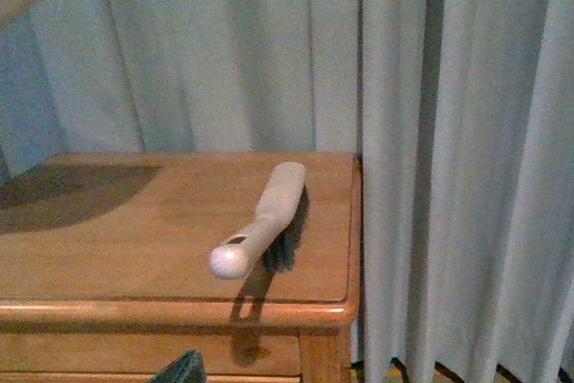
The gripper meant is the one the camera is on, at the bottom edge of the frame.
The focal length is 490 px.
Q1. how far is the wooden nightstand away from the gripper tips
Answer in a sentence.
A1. Measured at the fingertips, my distance to the wooden nightstand is 44.4 centimetres.

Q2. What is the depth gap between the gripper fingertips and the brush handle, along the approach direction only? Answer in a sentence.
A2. The forward offset of the brush handle from the gripper's fingertips along the approach axis is 19.5 centimetres.

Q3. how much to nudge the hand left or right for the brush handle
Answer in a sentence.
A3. Taken left-right from the claw, the brush handle is located 9.0 centimetres left.

